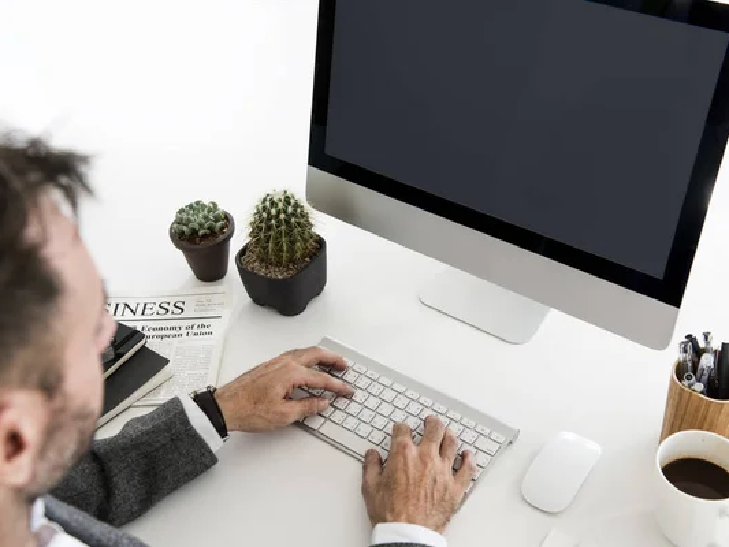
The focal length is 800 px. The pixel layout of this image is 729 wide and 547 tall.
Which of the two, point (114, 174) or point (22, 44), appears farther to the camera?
point (22, 44)

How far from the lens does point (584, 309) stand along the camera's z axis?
105cm

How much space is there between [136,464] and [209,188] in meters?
0.67

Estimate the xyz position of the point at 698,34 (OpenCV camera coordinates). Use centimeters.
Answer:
(35, -25, 83)

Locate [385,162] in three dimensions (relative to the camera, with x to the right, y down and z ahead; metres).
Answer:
(0.03, -0.16, 1.13)

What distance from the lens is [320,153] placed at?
1.20m

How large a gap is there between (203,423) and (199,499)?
3.7 inches

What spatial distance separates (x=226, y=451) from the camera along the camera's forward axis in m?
1.04

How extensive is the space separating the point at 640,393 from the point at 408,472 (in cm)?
37

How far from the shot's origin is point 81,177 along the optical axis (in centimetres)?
64

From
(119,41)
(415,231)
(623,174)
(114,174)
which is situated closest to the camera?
(623,174)

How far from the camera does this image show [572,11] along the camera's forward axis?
0.90m

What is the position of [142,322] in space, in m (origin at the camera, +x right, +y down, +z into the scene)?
(-0.34, 0.07, 1.23)

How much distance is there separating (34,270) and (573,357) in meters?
0.81

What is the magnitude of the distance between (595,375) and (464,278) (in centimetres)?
27

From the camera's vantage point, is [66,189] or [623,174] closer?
[66,189]

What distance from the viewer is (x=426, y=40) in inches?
40.4

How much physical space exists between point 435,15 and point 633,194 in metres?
0.33

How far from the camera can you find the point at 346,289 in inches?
50.9

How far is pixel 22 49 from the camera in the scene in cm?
202

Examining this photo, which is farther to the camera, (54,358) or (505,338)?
(505,338)

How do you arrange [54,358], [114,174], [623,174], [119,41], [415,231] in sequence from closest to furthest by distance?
[54,358] < [623,174] < [415,231] < [114,174] < [119,41]

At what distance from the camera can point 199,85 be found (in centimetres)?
182
